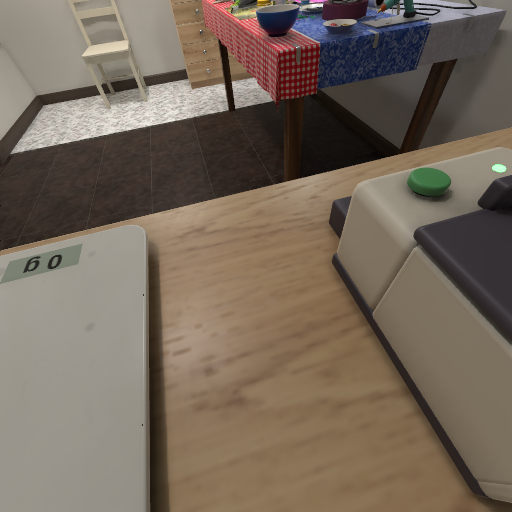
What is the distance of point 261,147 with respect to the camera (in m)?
1.909

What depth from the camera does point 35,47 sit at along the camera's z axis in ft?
8.383

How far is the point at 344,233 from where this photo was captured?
6.61 inches

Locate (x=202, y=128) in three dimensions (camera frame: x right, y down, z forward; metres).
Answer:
(-0.470, -1.119, 2.193)

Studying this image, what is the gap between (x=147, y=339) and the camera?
0.529 ft

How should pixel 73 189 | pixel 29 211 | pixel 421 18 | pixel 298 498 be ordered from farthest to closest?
1. pixel 73 189
2. pixel 29 211
3. pixel 421 18
4. pixel 298 498

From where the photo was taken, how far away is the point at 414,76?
4.381 feet

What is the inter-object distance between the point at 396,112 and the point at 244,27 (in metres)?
1.021

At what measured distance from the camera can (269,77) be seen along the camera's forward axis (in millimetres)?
898

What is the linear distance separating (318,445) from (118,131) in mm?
2809

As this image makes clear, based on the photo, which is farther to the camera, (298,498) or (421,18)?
(421,18)

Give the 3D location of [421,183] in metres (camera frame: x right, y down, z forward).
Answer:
(0.082, -0.036, 0.124)

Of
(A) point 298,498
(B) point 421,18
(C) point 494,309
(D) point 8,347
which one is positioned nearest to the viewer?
(C) point 494,309

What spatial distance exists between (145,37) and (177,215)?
3576 millimetres

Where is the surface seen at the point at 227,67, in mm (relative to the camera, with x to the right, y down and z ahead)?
(-240, -1588, 2104)

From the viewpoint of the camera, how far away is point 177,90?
112.50 inches

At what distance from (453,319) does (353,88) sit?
87.97 inches

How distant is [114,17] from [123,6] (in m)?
0.140

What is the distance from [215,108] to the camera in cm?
244.6

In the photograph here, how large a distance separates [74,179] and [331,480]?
229.2 centimetres

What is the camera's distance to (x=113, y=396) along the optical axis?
14.0cm

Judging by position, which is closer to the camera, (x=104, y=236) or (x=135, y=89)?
(x=104, y=236)
